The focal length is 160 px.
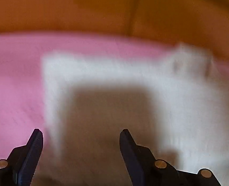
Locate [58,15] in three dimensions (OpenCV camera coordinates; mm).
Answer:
(-115, -168, 308)

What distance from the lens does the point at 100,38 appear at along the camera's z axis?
12.53 inches

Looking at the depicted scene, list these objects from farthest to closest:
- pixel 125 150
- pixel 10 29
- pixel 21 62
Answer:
pixel 10 29
pixel 21 62
pixel 125 150

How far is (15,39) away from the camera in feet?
0.861

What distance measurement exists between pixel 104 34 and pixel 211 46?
316mm

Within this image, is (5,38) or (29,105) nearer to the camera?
(29,105)

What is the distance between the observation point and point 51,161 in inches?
4.94

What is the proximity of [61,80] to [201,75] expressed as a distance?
0.215 meters

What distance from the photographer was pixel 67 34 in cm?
30.7

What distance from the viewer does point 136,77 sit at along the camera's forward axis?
19.9 centimetres

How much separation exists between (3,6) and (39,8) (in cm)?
8.8

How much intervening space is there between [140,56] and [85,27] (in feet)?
0.466

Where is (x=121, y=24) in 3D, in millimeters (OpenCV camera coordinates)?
(20, -151, 346)

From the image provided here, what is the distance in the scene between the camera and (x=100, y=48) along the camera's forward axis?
0.950 feet

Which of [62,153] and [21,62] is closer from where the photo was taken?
[62,153]

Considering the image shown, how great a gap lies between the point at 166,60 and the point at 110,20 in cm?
16.4

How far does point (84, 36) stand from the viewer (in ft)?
1.029

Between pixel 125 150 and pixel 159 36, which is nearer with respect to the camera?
pixel 125 150

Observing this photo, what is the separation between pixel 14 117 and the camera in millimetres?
146

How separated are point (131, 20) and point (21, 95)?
281 millimetres

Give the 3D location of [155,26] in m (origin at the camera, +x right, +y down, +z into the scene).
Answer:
(0.103, -0.153, 0.354)

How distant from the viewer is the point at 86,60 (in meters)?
0.203

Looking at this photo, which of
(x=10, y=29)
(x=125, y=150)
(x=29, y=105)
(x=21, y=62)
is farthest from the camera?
(x=10, y=29)
